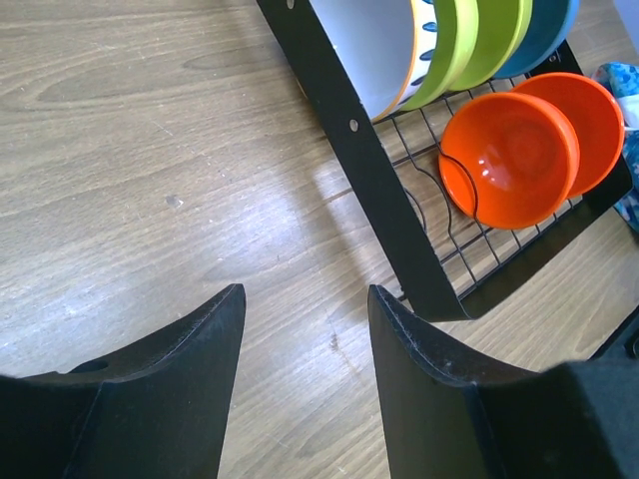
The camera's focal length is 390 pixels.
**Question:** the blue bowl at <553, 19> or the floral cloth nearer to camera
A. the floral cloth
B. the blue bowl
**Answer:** B.

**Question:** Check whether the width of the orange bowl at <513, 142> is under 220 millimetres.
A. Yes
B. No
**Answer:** A.

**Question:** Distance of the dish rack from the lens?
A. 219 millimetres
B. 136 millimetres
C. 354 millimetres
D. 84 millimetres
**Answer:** C.

